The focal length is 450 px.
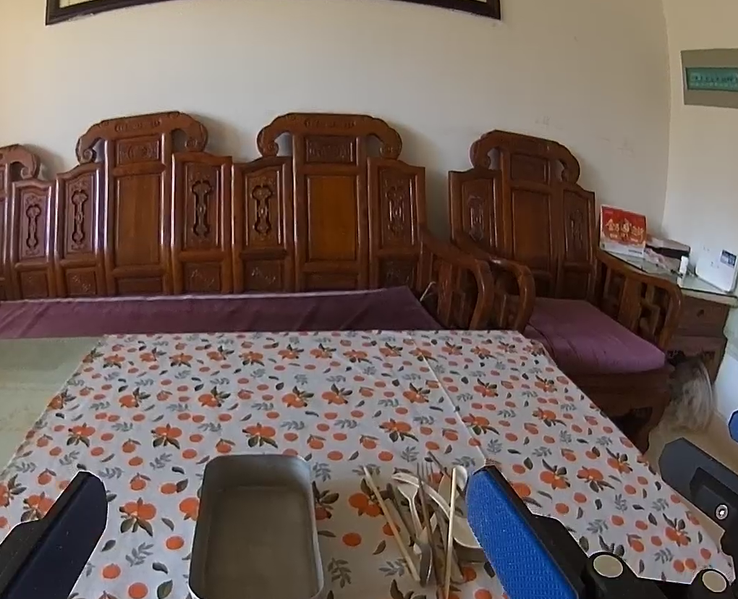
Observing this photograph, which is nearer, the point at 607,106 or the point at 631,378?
the point at 631,378

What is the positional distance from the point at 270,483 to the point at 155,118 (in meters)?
1.427

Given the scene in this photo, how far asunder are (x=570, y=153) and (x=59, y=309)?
2099 mm

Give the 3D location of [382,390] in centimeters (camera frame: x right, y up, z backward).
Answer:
(2.5, -15.6, -76.3)

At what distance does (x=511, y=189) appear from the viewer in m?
1.693

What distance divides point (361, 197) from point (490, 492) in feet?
5.075

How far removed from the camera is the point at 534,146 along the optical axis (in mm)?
1683

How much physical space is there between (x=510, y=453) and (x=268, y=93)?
143.6 centimetres

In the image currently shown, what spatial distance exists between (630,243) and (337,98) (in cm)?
140.9

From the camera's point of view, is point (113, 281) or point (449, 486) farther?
point (113, 281)

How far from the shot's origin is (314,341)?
927mm

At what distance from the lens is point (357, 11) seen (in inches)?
57.30

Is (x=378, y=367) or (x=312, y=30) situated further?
(x=312, y=30)

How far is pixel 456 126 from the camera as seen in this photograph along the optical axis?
5.420 feet

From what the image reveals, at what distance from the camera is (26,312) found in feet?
4.040

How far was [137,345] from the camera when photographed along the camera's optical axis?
84.0 centimetres

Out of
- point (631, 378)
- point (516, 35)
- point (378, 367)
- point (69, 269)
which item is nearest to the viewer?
point (378, 367)

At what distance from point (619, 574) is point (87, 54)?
1.942 metres

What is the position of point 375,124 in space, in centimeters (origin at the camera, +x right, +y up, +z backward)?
(4.2, 64.3, -155.8)

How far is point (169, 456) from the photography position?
0.535 metres

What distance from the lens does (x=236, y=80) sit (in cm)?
145.5

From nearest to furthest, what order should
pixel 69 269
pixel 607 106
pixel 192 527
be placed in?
pixel 192 527
pixel 69 269
pixel 607 106

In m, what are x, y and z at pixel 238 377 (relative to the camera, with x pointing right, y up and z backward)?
(-0.231, -0.139, -0.758)
